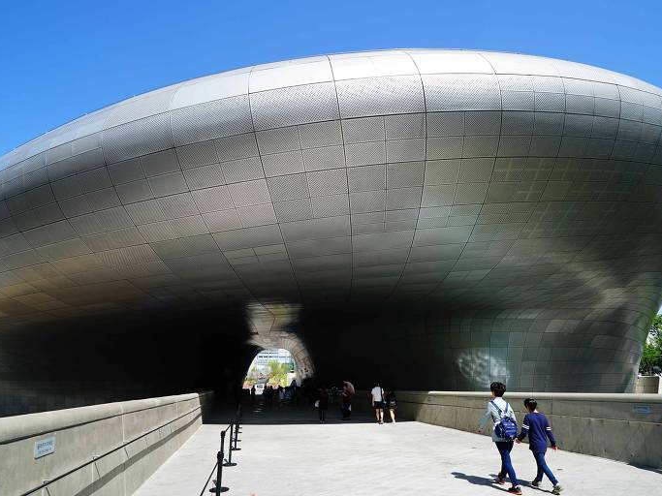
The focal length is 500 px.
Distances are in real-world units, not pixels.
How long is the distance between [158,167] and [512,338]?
650 inches

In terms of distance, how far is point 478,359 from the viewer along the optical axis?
73.2 ft

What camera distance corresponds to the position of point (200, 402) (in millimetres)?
18498

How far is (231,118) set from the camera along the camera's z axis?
13384 mm

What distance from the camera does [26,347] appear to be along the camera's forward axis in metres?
29.9

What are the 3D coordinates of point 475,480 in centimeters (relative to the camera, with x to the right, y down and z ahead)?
(219, 352, 750)

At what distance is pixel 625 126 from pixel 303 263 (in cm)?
1046

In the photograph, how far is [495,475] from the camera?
7.83 metres

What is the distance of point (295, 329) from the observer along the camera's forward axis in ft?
99.5

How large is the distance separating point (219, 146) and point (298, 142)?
2.18 meters

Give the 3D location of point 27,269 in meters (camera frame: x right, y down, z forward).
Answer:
(-11.64, 0.84, 19.14)

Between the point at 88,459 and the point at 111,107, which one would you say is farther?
the point at 111,107

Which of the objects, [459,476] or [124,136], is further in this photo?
[124,136]

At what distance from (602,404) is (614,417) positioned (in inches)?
13.4

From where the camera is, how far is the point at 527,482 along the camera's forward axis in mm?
7178

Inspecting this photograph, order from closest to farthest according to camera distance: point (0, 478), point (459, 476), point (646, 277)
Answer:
point (0, 478)
point (459, 476)
point (646, 277)

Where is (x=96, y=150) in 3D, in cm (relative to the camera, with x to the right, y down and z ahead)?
(-695, -289, 1476)

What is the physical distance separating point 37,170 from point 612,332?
958 inches

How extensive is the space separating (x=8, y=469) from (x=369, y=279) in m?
15.5

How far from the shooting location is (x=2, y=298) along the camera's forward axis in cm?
2227

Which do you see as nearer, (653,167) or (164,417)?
(164,417)

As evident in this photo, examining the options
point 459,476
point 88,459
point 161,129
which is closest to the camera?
point 88,459

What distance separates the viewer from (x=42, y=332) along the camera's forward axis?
89.2ft
